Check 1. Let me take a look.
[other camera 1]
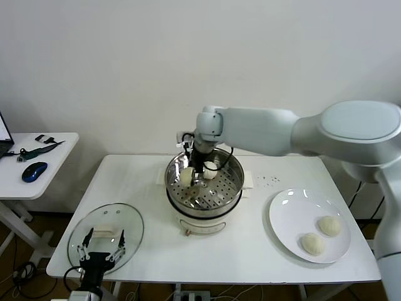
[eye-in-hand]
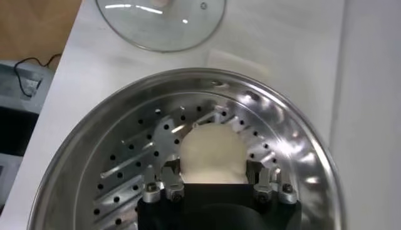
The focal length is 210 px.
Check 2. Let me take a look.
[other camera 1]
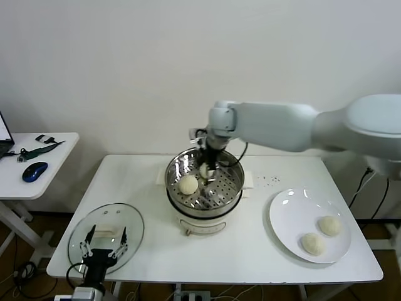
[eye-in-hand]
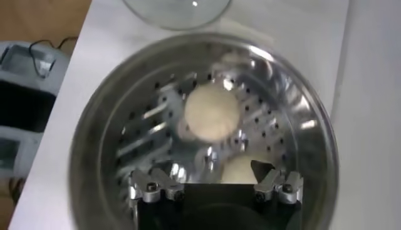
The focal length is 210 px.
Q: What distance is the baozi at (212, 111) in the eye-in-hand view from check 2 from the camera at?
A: About 26.0 cm.
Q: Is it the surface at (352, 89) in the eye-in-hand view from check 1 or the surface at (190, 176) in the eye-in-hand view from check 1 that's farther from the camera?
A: The surface at (352, 89) in the eye-in-hand view from check 1.
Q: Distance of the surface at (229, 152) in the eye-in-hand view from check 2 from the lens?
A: About 30.0 cm.
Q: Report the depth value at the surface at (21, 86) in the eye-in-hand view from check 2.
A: About 81.7 cm.
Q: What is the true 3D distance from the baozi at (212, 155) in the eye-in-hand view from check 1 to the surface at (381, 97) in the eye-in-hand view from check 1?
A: About 53.1 cm.
